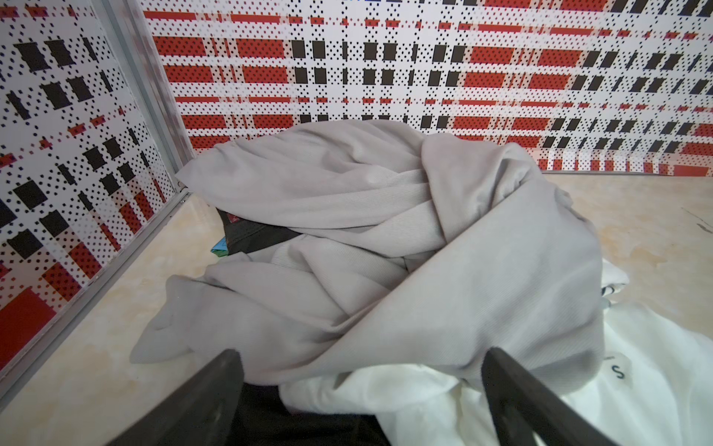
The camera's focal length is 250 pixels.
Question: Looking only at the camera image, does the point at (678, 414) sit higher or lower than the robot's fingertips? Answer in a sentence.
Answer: In the camera image, the point at (678, 414) appears lower than the robot's fingertips.

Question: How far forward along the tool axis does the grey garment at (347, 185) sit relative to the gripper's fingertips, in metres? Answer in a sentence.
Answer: The gripper's remaining advance to be level with the grey garment at (347, 185) is 0.128 metres.

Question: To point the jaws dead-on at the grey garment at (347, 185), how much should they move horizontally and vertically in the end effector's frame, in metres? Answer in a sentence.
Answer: The sideways and vertical offset from the gripper's axis to the grey garment at (347, 185) is 0.008 metres to the left and 0.022 metres up.

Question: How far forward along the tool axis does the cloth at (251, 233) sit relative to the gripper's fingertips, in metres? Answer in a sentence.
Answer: The gripper's remaining advance to be level with the cloth at (251, 233) is 0.135 metres.

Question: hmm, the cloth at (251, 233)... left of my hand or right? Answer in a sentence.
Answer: To line up with the cloth at (251, 233), the gripper must shift left.

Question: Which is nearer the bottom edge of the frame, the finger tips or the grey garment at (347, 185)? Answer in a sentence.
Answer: The finger tips are closer to the bottom edge than the grey garment at (347, 185).

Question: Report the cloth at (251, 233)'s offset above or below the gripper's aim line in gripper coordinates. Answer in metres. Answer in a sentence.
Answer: The up/down move of the end effector in its own frame that lines it up with the cloth at (251, 233) is 0.022 metres down.

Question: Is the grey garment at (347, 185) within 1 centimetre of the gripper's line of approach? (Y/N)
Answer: N

